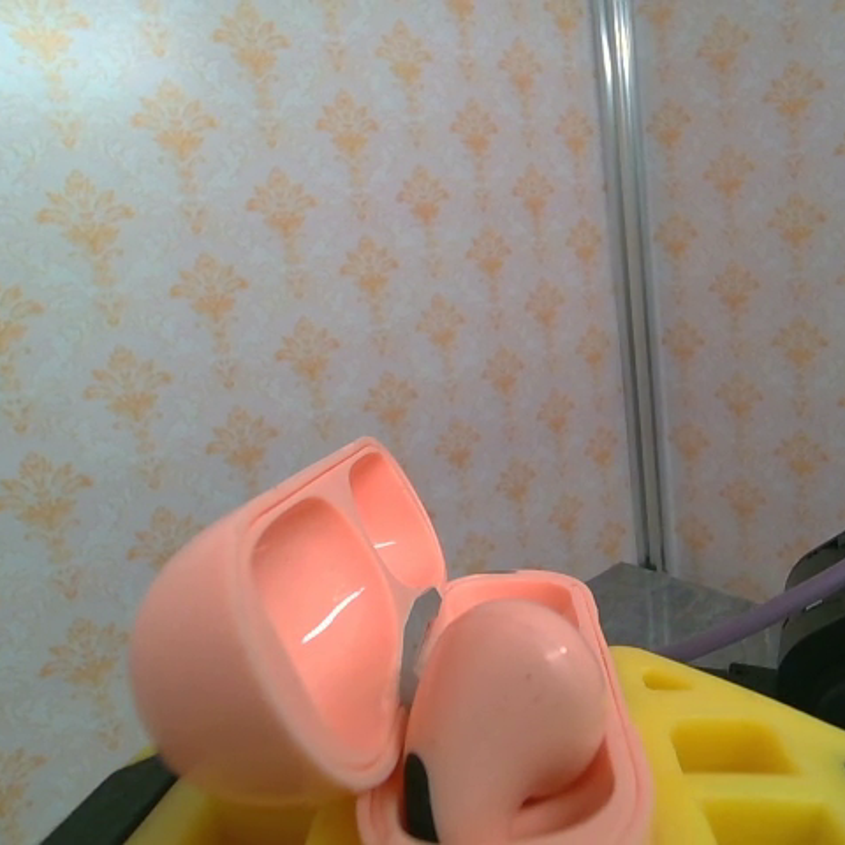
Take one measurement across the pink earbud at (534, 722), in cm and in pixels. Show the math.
Actual size ≈ 1.8 cm
Edge pixels: (409, 722), (604, 722)
Size in pixels = 604 - 409 = 195 px
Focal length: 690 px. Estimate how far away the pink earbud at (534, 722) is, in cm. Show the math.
Distance from the camera = focal length × actual size / size in pixels = 690 × 1.8 / 195 = 6.4 cm
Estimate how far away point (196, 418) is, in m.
0.539
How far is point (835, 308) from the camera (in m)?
0.682
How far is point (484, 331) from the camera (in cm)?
72.1
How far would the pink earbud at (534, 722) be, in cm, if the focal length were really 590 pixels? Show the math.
Distance from the camera = focal length × actual size / size in pixels = 590 × 1.8 / 195 = 5.4 cm
